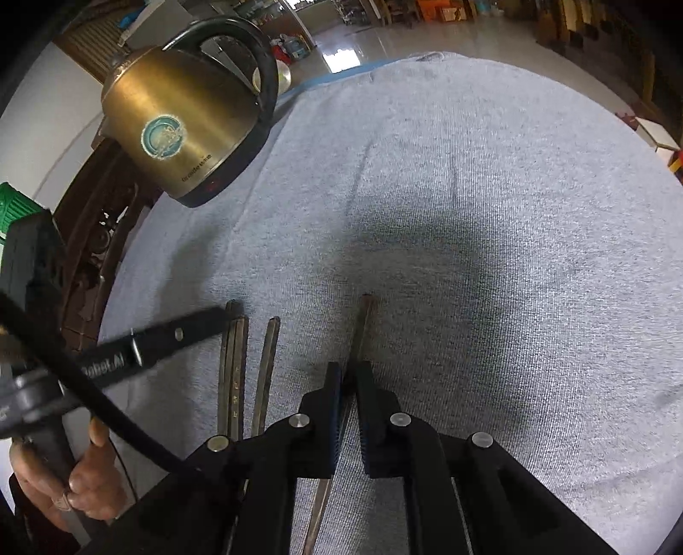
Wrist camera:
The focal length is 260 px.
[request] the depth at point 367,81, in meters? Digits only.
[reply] 0.230
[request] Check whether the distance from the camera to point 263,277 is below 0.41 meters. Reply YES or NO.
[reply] YES.
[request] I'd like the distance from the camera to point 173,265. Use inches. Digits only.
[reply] 9.6
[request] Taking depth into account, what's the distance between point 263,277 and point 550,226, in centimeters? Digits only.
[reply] 18.6
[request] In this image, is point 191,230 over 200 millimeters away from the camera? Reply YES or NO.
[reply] YES.
